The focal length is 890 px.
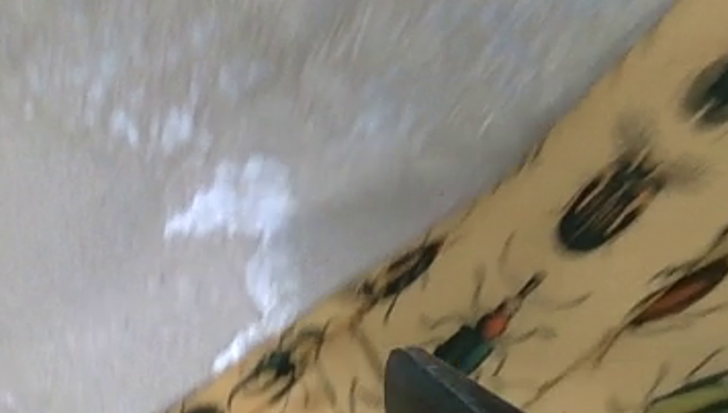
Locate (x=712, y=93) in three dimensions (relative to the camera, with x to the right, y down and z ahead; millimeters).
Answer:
(61, -20, 176)

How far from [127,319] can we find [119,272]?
1.2 cm

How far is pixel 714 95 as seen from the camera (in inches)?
6.93

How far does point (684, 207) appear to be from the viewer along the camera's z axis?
17.6 cm

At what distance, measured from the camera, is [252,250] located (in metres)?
0.207

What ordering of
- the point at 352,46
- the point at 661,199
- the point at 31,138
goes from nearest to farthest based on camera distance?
the point at 661,199 → the point at 352,46 → the point at 31,138

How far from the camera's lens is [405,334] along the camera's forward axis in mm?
191

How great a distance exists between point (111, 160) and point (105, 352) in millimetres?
49

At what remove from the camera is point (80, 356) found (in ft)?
0.722

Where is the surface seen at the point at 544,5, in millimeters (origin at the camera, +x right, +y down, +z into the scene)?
(34, -39, 189)

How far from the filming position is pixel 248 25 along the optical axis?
20.3 cm

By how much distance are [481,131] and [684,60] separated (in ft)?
0.126

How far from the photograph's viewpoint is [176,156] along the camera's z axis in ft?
0.687

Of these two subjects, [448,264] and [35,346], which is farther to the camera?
[35,346]

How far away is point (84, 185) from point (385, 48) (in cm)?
8.1

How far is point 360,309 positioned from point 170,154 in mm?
59

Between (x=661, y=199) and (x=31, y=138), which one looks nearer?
(x=661, y=199)

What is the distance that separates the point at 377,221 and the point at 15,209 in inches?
3.77

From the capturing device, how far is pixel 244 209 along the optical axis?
207 mm

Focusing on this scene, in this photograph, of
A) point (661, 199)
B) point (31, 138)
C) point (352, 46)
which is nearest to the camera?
point (661, 199)

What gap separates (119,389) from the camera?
0.218m

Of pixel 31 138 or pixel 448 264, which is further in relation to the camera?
pixel 31 138

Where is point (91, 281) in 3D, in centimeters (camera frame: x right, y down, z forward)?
(-6.9, 1.9, 21.8)
